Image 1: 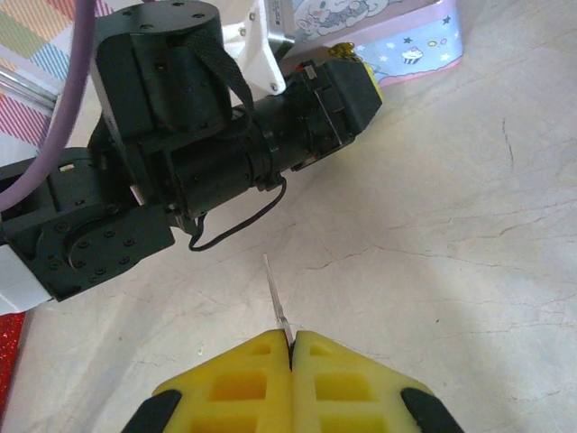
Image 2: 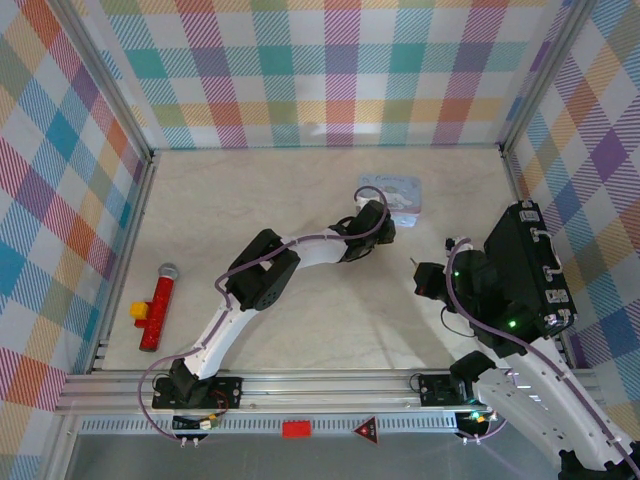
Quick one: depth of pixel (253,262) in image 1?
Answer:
about 13.9 inches
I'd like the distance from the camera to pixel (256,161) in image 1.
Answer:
about 9.2 inches
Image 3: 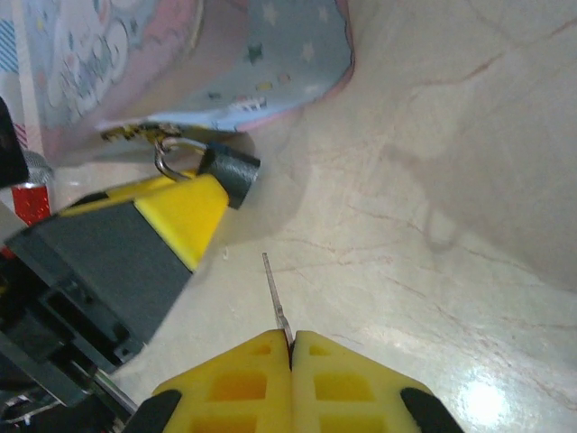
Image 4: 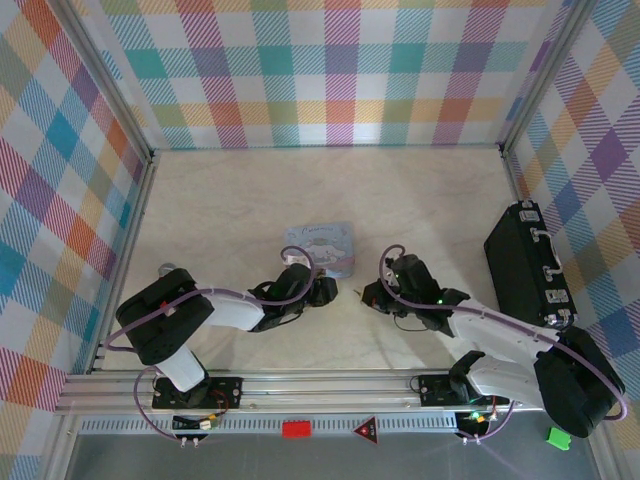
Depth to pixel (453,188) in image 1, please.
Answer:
about 10.7 inches
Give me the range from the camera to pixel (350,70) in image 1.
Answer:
about 10.5 inches
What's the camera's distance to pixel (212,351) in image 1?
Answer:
about 13.7 inches
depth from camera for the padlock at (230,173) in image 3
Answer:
about 6.7 inches
